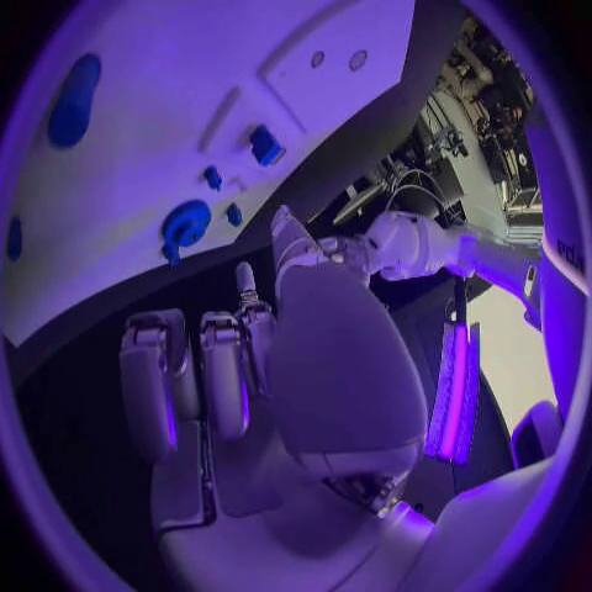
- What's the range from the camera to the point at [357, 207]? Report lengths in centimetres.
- Around 144.6 centimetres.
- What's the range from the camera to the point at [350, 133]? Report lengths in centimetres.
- Around 22.4 centimetres.
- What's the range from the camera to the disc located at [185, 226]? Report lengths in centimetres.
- Around 15.8 centimetres.
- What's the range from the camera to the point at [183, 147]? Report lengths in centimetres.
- Around 9.2 centimetres.
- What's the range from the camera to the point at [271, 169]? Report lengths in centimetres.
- Around 20.0 centimetres.
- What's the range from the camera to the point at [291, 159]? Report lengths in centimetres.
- Around 20.4 centimetres.
